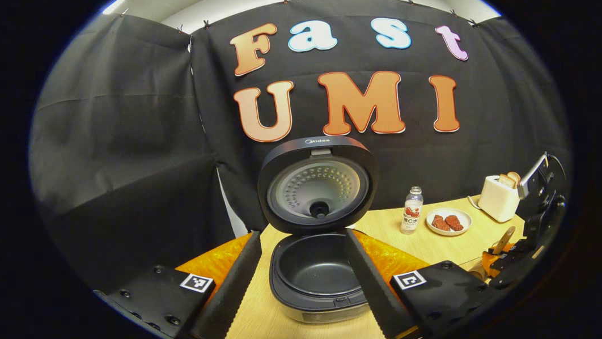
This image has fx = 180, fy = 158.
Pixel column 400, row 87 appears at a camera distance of 23.2 inches.
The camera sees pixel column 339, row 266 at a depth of 15.5 inches.
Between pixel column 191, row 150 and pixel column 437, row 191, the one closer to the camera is pixel column 437, row 191.
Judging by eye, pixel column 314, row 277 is 14.3 inches from the camera.
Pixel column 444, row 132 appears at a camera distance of 23.6 inches.
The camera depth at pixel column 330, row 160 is 11.4 inches.
